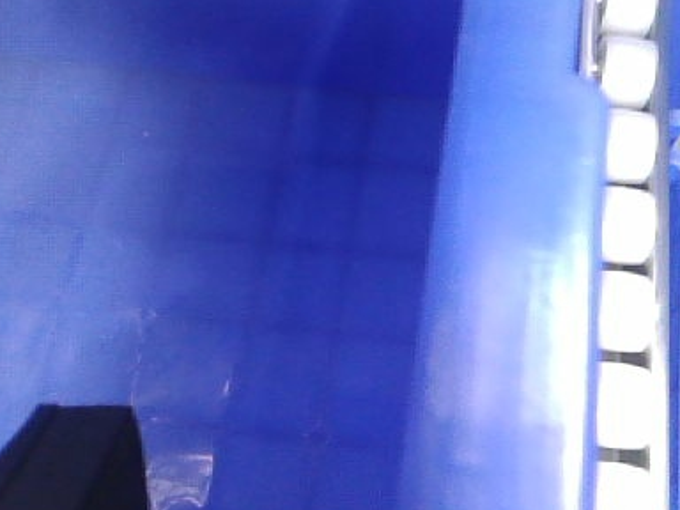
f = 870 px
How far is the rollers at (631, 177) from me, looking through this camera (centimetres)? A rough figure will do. 34
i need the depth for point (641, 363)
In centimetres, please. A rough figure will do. 32
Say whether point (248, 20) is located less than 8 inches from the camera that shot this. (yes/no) no
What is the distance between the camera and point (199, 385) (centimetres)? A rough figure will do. 28
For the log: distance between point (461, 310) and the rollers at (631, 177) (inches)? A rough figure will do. 10
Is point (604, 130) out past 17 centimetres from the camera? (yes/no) no
